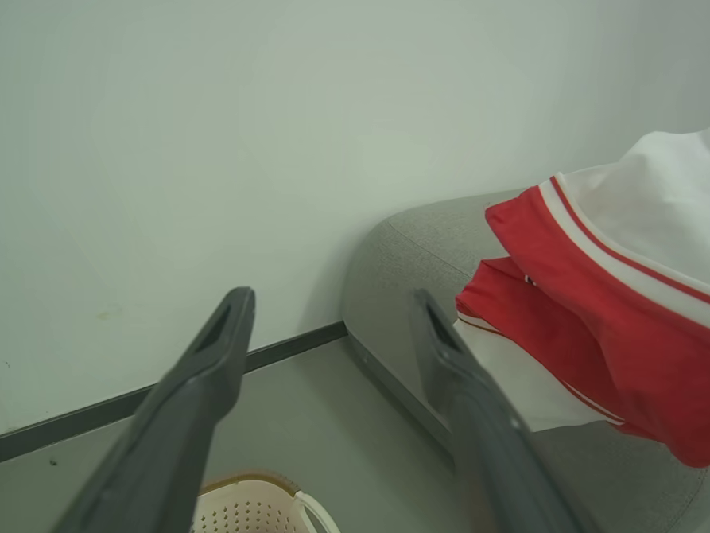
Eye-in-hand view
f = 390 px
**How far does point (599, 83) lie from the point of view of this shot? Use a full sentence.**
The image puts point (599, 83) at a depth of 93.9 cm.

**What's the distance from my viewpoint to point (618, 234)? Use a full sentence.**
In camera coordinates, point (618, 234) has a depth of 22.9 cm.

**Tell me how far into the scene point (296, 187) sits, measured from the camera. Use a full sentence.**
Point (296, 187) appears at a camera distance of 57.6 cm.

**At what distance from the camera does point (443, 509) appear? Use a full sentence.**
Relative to the camera, point (443, 509) sits at a depth of 55.7 cm.

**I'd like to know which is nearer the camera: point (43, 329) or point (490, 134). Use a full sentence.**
Comparing point (43, 329) with point (490, 134), the nearer to the camera is point (43, 329).

